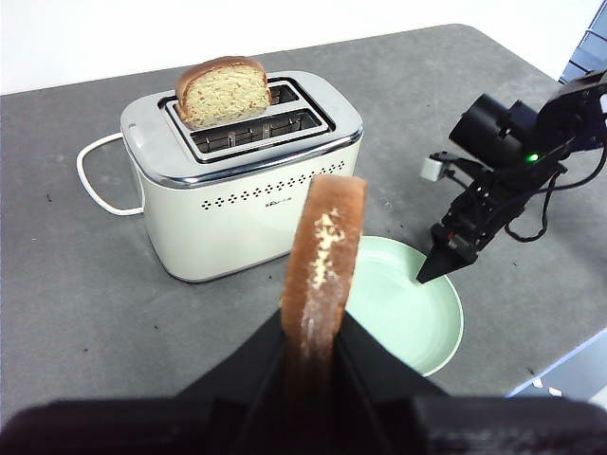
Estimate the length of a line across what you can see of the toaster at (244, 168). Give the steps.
True span ≈ 24.2 cm
Endpoints: (143, 198), (364, 133)
Span in pixels = √((364 − 143)² + (198 − 133)²) = 230 px
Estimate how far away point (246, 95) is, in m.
0.47
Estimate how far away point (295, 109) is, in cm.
48.0
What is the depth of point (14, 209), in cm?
57.6
